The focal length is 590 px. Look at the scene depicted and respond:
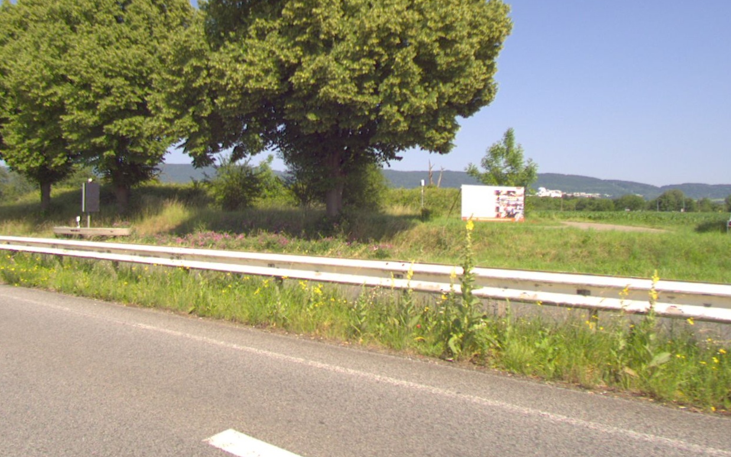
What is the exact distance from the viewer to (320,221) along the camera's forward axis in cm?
2653

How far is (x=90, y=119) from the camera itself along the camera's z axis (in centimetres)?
2958

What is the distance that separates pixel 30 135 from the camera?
3348cm

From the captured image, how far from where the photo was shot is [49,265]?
11.9m

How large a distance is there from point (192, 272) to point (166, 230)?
78.5 feet

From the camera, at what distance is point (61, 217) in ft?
132

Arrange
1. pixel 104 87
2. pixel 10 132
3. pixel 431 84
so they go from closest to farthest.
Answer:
1. pixel 431 84
2. pixel 104 87
3. pixel 10 132

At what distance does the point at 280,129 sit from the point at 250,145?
3.33m

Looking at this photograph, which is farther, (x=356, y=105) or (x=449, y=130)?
(x=449, y=130)

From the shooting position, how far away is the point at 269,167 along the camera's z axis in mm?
54611

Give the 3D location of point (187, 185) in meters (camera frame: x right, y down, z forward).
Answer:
(-16.45, -3.79, 52.82)

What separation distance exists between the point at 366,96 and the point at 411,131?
2370 mm

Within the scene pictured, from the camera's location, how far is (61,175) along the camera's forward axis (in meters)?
41.0

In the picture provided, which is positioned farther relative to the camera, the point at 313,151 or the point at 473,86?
the point at 313,151

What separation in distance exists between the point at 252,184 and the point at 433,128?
21689mm

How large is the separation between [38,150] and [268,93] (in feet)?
68.6

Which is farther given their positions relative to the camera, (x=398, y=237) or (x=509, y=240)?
(x=398, y=237)

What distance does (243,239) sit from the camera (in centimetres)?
2337

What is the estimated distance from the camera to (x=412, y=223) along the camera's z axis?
26.1 m

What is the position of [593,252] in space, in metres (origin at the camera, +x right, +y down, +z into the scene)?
(6.82, 0.68, 18.89)

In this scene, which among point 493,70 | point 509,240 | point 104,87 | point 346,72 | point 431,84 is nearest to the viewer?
point 346,72

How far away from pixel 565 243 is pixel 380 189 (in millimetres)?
21400

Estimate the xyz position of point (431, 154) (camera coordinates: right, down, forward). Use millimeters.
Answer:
(2802, -3125, 25713)
